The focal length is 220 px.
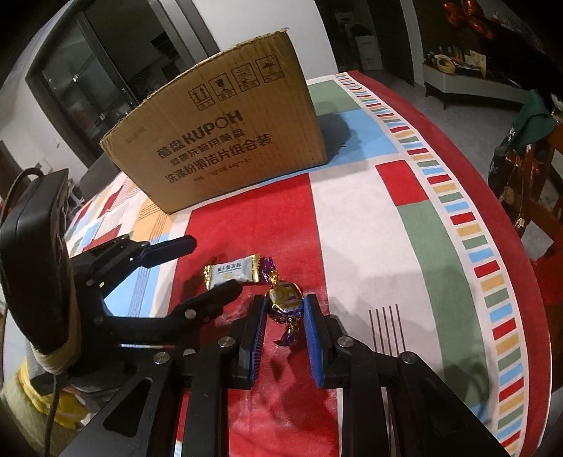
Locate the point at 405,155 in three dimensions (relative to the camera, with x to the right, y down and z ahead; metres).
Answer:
(0.133, -0.096, 0.199)

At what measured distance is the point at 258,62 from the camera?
0.129m

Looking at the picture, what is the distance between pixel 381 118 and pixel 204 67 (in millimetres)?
242

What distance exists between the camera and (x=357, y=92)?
324 mm

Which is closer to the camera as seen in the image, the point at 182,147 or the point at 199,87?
the point at 199,87

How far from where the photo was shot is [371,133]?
0.238 meters

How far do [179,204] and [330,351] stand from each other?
0.886ft

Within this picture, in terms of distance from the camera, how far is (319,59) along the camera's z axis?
91.4cm

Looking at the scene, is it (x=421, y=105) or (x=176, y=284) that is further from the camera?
(x=421, y=105)

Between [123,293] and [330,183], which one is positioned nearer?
[330,183]

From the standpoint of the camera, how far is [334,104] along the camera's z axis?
1.038 ft

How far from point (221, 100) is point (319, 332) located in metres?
0.192

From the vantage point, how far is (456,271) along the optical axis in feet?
0.402

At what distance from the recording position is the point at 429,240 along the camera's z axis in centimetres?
14.4

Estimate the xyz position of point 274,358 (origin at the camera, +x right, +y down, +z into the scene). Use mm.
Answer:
(-8, 83, 139)

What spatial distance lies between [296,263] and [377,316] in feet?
0.251

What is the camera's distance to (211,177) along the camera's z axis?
234 mm

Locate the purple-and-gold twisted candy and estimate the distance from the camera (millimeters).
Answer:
(283, 299), 121 millimeters
